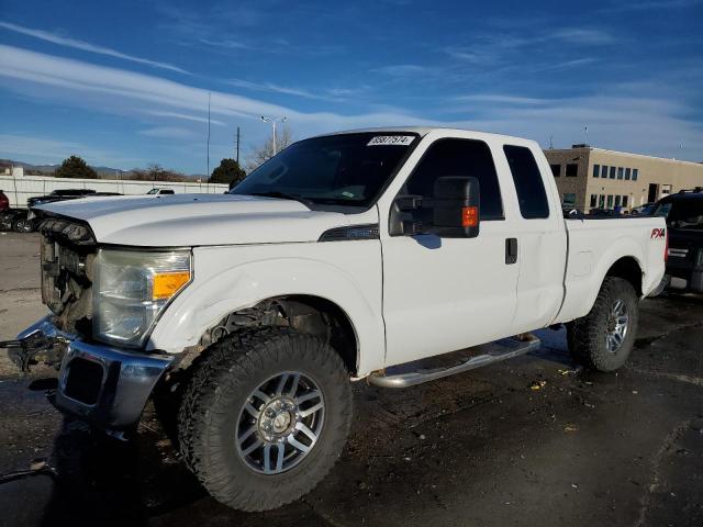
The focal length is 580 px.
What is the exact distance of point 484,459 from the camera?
3709mm

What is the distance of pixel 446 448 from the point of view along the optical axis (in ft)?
12.7

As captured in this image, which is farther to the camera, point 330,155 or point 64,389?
point 330,155

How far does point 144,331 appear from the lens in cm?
263

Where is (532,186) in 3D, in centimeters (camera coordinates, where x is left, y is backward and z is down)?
(-143, -457, -61)

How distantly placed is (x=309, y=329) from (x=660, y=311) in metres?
7.68

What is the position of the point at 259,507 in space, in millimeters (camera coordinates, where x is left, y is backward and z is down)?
(468, -2936, 1247)

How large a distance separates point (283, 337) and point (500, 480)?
1625 millimetres

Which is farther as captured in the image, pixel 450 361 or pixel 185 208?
pixel 450 361

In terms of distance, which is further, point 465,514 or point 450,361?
point 450,361

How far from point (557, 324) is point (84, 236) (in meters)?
3.97

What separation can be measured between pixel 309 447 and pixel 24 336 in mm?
1732

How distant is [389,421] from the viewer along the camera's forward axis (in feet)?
14.1

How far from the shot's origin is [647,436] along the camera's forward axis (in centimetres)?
416

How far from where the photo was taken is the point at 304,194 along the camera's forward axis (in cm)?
392

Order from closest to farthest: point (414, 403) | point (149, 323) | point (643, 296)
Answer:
point (149, 323) → point (414, 403) → point (643, 296)

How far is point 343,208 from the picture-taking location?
11.4ft

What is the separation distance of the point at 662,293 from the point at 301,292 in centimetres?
971

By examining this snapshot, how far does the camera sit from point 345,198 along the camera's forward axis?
3629 mm

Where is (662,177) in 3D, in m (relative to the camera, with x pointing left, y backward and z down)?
(-36.57, -67.56, -10.13)

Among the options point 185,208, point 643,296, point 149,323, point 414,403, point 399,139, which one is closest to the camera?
point 149,323

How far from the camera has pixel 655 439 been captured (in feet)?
13.5

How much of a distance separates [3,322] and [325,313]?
5.18m
